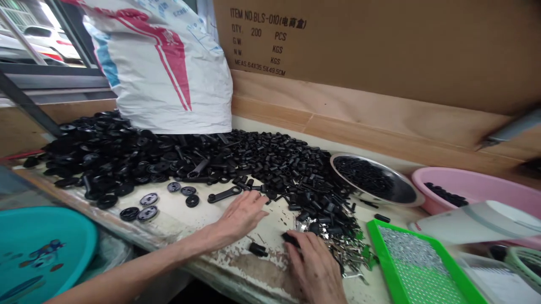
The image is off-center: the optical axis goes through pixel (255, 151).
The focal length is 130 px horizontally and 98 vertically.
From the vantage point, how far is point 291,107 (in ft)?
1.81

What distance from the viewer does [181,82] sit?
347 mm

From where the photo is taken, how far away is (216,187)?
38.5cm

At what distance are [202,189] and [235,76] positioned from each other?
58.0cm

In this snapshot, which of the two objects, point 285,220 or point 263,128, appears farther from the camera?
point 263,128

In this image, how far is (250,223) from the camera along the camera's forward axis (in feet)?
0.80

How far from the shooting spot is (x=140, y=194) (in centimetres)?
33.5

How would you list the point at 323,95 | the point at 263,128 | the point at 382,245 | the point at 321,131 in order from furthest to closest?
the point at 263,128, the point at 321,131, the point at 323,95, the point at 382,245

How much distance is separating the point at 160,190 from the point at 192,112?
0.30 meters

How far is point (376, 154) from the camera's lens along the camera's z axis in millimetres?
544

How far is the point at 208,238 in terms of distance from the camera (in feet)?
0.69

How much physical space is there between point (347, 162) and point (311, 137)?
0.20m

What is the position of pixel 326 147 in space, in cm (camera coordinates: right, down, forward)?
(31.9, -2.4, 59.4)

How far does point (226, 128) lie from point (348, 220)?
0.53 m

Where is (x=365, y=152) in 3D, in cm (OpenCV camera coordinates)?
(46.1, 0.2, 55.4)

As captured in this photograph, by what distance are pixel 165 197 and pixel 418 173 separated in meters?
0.83

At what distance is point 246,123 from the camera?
684 millimetres

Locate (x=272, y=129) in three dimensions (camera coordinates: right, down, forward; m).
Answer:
(0.081, -0.143, 0.638)

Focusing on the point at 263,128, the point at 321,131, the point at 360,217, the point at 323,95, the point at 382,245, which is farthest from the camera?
the point at 263,128

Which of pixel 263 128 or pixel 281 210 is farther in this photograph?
pixel 263 128

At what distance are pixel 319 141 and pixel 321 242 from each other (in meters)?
0.48

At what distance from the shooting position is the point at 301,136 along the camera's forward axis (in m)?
0.60
